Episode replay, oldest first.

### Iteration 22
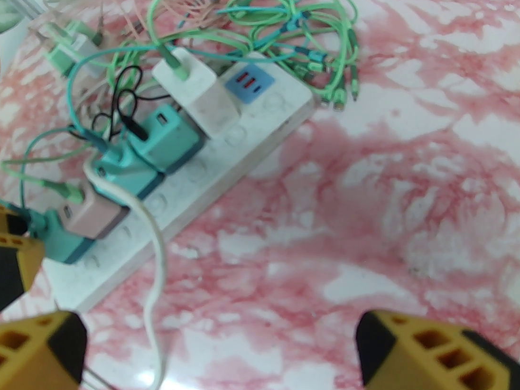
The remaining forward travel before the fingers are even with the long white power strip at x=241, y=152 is 170mm.

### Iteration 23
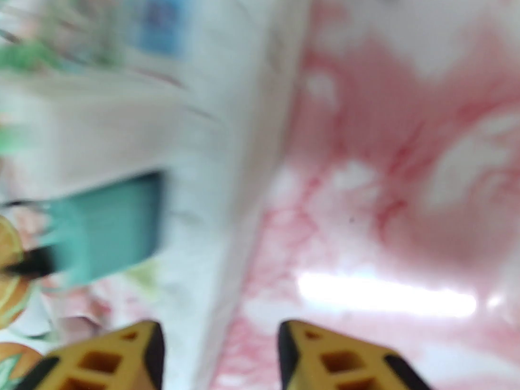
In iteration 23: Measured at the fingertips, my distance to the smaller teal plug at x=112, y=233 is 58mm.
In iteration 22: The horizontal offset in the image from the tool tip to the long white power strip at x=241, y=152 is 13mm to the right.
